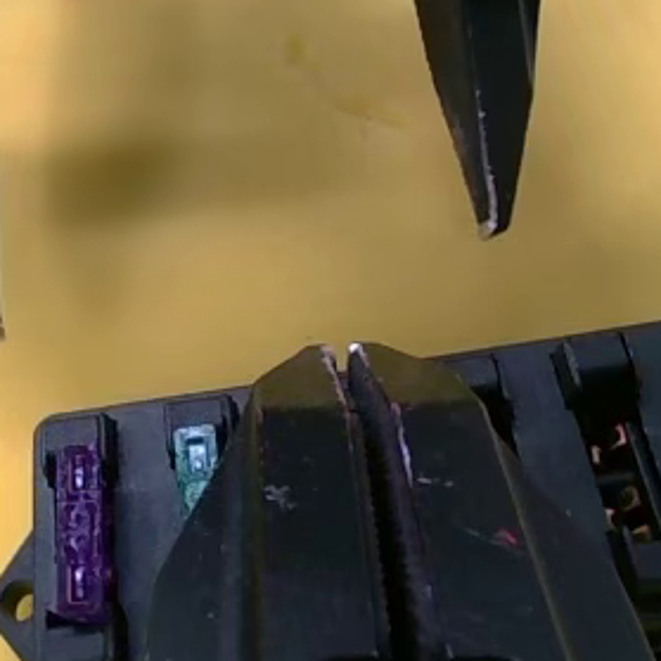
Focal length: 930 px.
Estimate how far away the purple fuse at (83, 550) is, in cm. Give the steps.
True size ≈ 2.0 cm
Opposite edges: (81, 621), (86, 446)
Size in pixels = √((86 - 81)² + (621 - 446)²) = 175 px
Distance from the camera = focal length · true size / size in pixels = 930 · 2.0 / 175 = 10.6 cm
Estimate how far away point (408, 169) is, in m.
0.164
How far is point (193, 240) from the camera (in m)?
0.161
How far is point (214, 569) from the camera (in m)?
0.064
